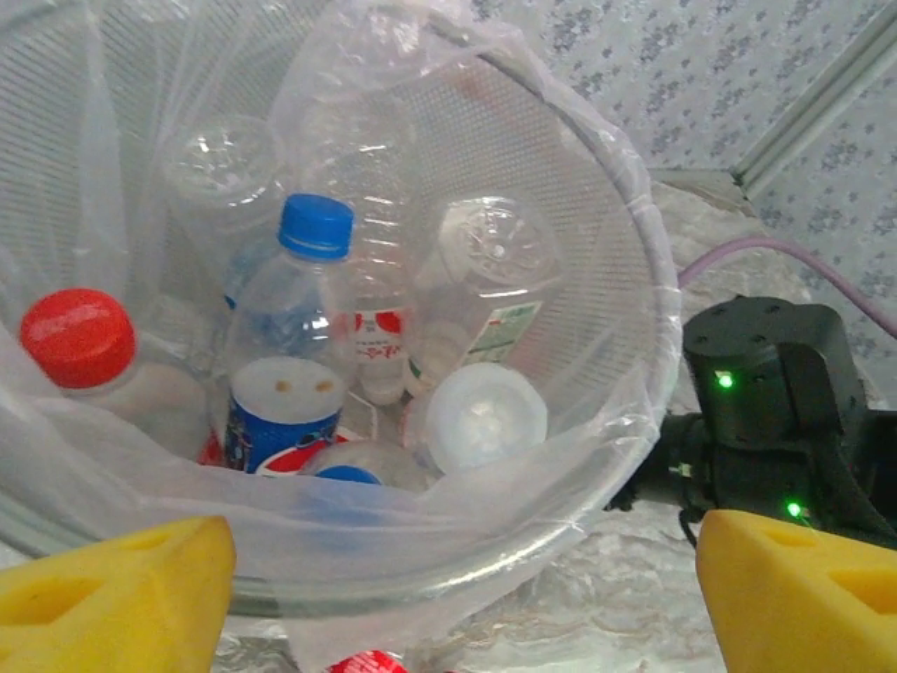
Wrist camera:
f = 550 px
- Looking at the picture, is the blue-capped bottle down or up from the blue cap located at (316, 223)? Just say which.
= down
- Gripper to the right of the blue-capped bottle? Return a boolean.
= true
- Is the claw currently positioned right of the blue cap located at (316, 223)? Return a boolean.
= true
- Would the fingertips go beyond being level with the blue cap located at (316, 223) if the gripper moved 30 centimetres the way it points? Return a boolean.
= true
